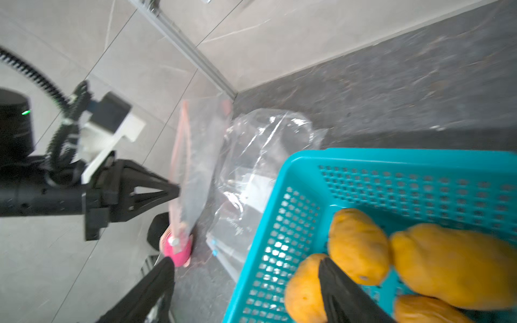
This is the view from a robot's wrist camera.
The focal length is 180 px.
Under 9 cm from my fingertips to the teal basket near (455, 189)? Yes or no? No
